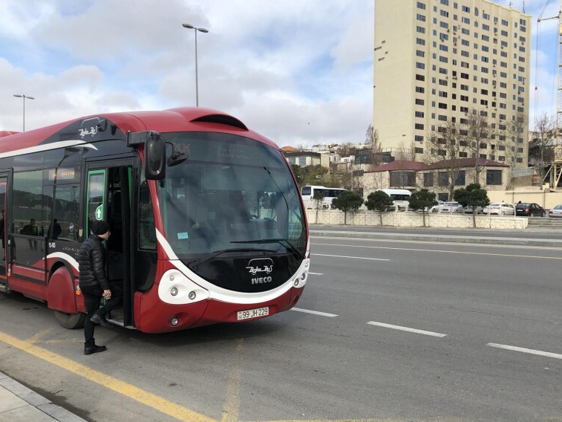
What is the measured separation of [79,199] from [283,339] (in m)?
3.39

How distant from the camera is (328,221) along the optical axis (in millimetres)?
43195

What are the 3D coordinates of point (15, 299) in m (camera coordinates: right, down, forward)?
(-5.08, 1.70, 8.94)

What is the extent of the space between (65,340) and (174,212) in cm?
265

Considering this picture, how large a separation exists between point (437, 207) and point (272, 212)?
146 ft

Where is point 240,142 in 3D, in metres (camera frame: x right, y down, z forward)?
(-0.52, -0.89, 6.09)

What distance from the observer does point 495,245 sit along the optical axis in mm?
19069

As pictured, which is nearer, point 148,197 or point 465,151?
point 148,197

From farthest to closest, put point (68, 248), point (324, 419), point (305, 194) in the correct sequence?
point (305, 194) → point (68, 248) → point (324, 419)

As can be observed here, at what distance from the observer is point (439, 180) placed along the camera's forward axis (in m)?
65.4

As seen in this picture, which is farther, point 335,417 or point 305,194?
point 305,194

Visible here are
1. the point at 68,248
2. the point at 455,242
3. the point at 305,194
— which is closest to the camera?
the point at 68,248

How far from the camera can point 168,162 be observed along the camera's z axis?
5.38 metres

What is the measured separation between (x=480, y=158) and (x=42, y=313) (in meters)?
69.3

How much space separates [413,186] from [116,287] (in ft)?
233

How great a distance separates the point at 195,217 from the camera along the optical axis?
544 cm

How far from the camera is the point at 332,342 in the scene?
20.4 feet

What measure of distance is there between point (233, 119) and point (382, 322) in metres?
3.76

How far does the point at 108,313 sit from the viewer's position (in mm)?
5793

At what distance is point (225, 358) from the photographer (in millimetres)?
5588

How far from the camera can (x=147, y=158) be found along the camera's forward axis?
5.05 meters

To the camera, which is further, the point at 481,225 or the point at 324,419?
the point at 481,225

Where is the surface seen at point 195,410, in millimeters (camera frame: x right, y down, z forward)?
(-762, 1779, 4200)
